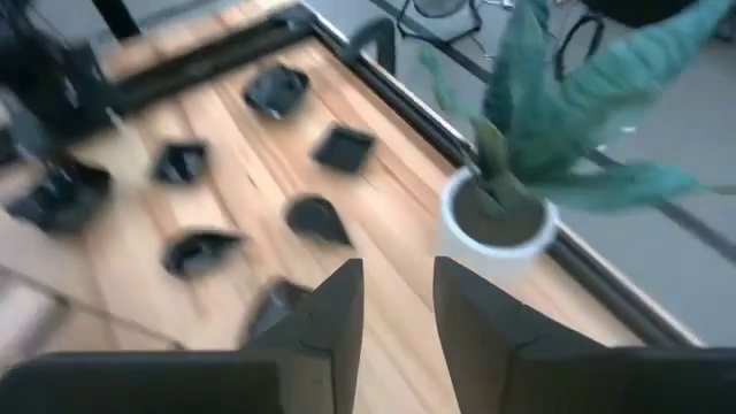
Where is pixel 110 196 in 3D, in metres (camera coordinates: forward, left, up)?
(0.433, 0.298, 0.017)

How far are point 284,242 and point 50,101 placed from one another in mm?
344

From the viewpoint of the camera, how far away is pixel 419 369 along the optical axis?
1.046 feet

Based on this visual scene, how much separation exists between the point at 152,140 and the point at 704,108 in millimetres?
2199

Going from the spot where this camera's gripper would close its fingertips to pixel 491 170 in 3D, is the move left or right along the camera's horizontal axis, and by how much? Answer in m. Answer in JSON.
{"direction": "right", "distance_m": 0.068}

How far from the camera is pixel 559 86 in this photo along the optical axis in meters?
0.253

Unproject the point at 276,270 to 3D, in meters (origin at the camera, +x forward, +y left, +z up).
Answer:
(0.374, 0.089, -0.061)

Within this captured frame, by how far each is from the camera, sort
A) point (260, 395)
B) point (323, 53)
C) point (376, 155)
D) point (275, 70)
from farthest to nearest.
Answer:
point (323, 53), point (275, 70), point (376, 155), point (260, 395)

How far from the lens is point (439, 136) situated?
1.450 ft

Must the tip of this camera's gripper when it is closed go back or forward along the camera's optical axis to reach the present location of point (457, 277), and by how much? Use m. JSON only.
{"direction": "back", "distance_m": 0.020}

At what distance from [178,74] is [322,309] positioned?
575 millimetres

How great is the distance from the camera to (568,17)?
6.573 ft

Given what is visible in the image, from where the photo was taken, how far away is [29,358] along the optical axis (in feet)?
0.672

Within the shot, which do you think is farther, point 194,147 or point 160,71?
point 160,71

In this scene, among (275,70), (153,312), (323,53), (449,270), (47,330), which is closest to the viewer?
(449,270)

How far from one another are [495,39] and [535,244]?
6.693 feet

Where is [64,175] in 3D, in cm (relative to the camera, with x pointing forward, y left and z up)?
(42.1, 34.3, 4.0)

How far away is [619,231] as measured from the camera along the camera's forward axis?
4.462ft

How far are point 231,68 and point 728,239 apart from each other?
172.0 cm

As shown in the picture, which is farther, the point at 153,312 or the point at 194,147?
the point at 194,147

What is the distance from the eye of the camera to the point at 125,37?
120.8cm

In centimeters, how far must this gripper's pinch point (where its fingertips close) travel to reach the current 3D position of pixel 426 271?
26.6

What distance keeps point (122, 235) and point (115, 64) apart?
32.2 cm

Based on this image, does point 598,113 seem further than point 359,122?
No

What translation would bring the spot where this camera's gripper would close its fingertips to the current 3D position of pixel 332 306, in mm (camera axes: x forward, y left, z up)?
(-37, 17, 0)

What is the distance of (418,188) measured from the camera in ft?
1.383

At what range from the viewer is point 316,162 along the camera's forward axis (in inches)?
17.63
